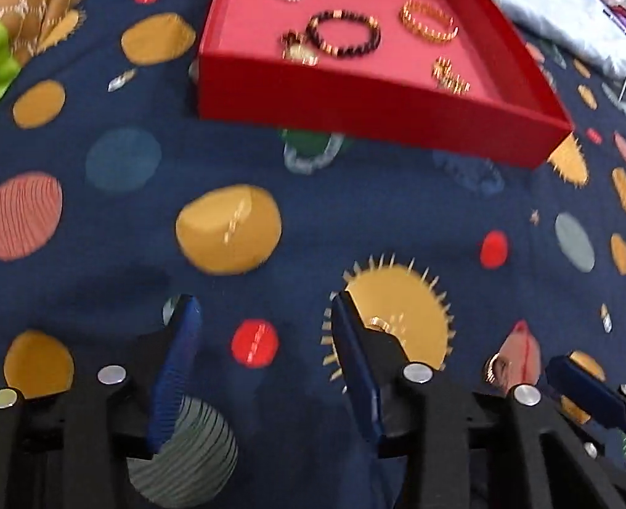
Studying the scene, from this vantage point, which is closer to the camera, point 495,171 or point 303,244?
point 303,244

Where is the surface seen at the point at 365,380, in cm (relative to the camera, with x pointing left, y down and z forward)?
(-1.3, 3.0, 8.7)

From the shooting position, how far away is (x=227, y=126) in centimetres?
19.7

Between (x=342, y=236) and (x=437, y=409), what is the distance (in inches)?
4.80

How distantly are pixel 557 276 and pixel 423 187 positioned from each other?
0.369 ft

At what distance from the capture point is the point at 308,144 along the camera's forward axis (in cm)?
20.4

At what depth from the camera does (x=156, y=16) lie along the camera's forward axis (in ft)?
0.74

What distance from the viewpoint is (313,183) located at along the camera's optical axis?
19.5 cm

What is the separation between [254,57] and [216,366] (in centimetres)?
13.9

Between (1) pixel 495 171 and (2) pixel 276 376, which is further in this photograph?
(1) pixel 495 171

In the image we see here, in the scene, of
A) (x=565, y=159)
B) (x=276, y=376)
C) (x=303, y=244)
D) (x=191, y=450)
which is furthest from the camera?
(x=565, y=159)

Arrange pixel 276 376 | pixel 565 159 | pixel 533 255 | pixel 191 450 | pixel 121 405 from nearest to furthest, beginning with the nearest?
pixel 121 405 < pixel 191 450 < pixel 276 376 < pixel 533 255 < pixel 565 159

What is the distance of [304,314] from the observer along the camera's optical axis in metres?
0.17

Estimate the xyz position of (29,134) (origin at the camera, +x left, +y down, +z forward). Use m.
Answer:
(0.161, -0.065, 0.164)

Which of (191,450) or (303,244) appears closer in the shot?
(191,450)

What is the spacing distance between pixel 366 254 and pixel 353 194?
0.03m

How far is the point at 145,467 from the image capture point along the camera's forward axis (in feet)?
0.41

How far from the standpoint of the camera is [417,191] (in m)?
0.21

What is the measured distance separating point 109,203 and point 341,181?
0.12 metres

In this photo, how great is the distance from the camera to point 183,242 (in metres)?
0.16

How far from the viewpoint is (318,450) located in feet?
0.48

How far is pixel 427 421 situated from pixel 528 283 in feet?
0.57

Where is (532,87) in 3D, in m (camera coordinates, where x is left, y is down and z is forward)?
(-0.175, -0.120, 0.237)
